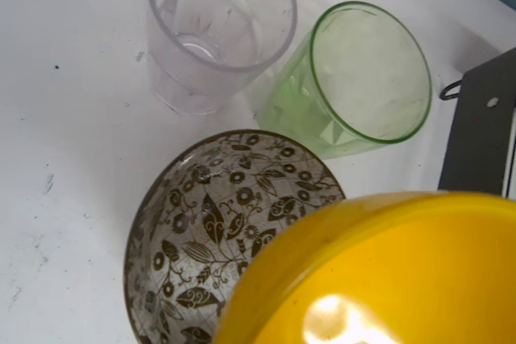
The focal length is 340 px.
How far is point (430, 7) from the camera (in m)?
0.359
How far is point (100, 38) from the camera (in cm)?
25.1
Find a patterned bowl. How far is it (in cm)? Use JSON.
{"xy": [246, 181], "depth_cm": 19.6}
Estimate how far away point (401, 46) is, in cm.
21.0
